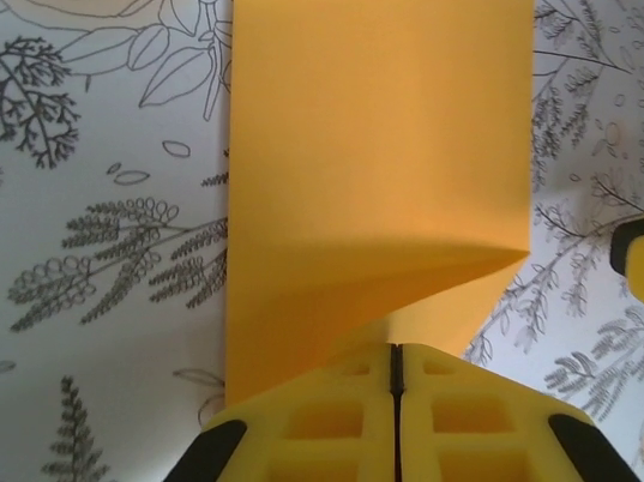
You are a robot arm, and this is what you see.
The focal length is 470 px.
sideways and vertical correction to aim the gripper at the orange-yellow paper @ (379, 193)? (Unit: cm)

left: 0.4; up: 1.9

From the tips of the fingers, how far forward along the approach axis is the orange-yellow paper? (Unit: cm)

4.0

